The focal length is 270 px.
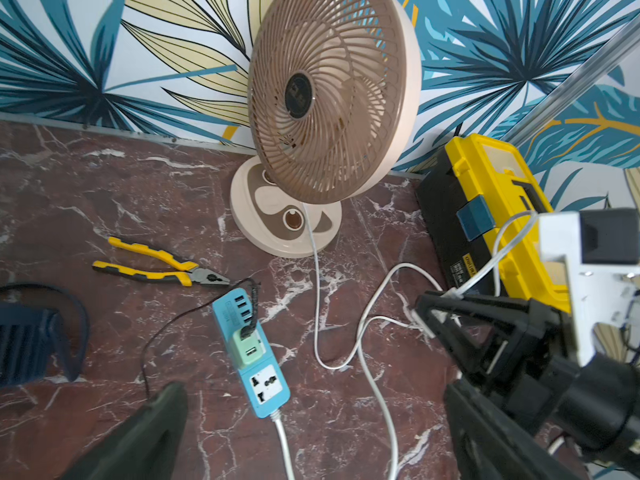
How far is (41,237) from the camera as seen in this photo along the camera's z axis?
357 millimetres

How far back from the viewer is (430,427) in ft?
1.447

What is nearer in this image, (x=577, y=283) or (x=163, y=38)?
(x=577, y=283)

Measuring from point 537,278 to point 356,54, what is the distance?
411mm

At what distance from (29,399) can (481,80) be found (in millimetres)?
848

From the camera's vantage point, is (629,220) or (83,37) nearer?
(629,220)

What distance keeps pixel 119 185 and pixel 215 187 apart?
14.6 centimetres

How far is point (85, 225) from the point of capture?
38.4 cm

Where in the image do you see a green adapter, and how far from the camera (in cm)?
(246,347), 32.0 cm

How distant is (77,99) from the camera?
433 millimetres

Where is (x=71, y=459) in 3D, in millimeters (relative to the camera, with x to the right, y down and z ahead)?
(-265, 218, 281)

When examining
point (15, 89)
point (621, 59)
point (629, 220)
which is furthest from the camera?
point (621, 59)

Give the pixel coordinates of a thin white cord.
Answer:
(318,291)

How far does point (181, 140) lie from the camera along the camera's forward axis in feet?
1.719

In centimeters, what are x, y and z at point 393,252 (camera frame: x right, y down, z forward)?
(15.7, 2.4, 58.0)

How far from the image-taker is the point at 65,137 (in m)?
0.429

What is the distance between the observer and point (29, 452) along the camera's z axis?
0.272 metres

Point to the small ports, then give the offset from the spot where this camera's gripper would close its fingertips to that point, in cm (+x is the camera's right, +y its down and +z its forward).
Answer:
(241,305), offset (-11.2, 3.9, 29.3)

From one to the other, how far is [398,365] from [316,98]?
1.353 ft

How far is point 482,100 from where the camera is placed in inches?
23.66

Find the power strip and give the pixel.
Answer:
[264,384]
